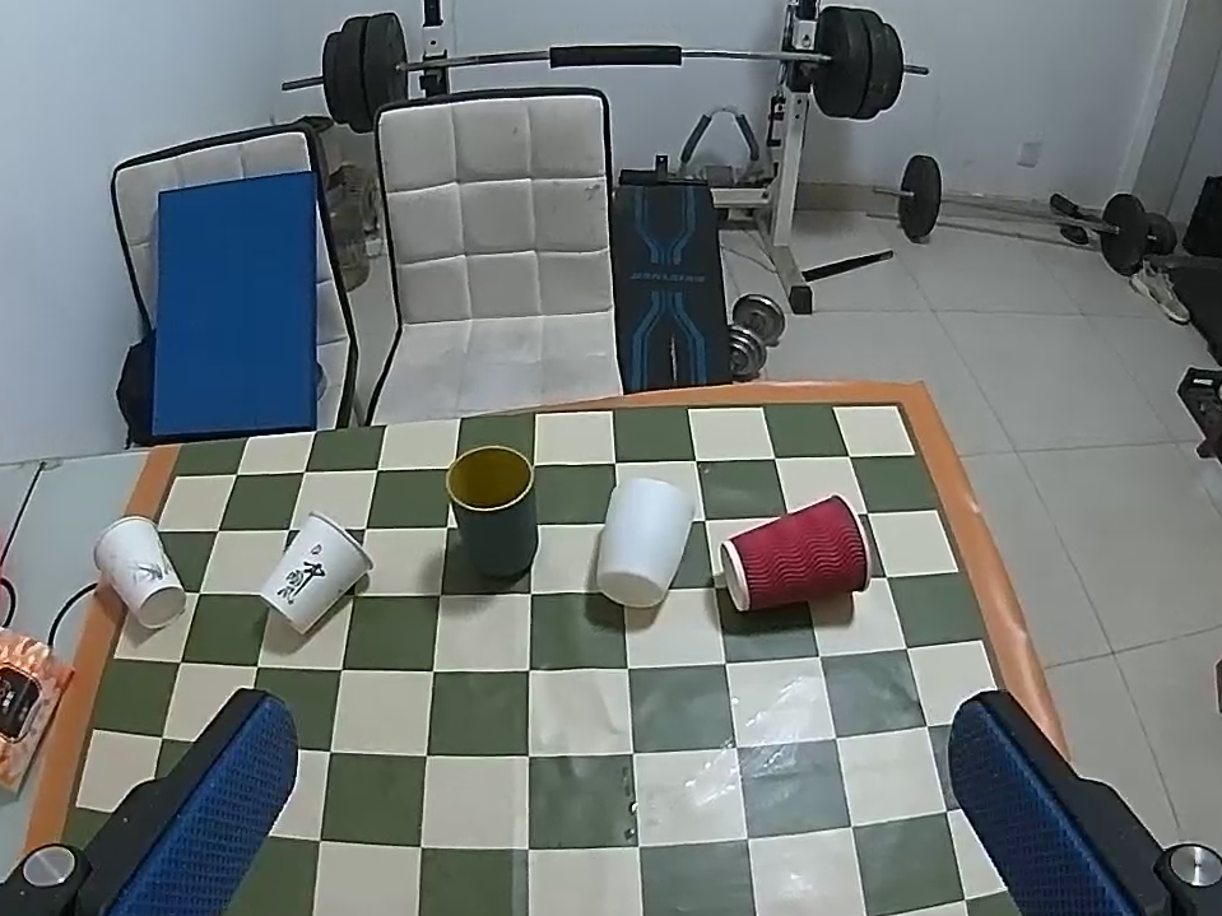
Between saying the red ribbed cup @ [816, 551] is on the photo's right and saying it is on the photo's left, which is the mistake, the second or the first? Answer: The second
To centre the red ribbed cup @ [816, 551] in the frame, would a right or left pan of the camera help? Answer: Right
